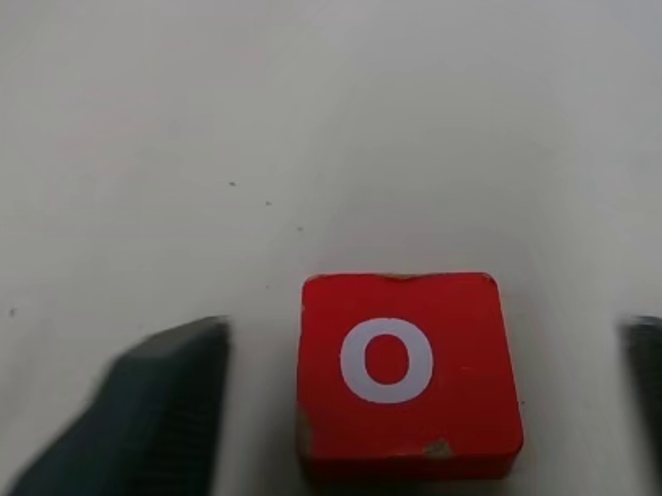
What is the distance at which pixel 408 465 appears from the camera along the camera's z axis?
84 mm

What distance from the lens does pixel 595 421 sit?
9.4 centimetres

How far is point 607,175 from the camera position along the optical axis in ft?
0.40

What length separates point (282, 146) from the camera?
0.13 m

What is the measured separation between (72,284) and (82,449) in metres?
0.06

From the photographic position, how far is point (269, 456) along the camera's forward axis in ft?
0.31

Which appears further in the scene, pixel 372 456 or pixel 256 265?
pixel 256 265

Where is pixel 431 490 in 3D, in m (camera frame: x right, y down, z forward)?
(0.014, 0.034, 0.089)

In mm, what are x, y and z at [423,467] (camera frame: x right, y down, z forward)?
(12, 29, 84)

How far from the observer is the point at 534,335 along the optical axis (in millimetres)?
103

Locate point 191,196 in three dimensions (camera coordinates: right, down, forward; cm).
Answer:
(-2.6, -1.0, 12.3)

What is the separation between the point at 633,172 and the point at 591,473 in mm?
61

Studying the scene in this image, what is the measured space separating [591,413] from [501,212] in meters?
0.04

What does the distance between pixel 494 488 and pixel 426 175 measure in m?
0.06

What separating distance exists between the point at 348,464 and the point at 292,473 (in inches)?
0.49

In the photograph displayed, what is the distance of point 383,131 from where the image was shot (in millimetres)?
132

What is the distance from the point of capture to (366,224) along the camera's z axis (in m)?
0.12

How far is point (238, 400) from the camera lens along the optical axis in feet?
0.32

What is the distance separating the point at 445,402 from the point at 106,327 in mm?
58

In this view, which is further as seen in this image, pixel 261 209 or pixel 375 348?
pixel 261 209
